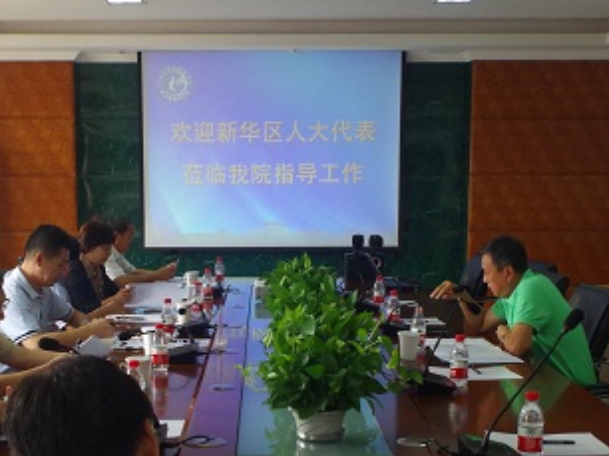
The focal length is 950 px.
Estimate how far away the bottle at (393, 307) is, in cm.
468.7
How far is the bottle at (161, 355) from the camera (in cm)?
343.3
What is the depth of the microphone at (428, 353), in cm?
317.4
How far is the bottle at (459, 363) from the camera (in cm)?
326.1
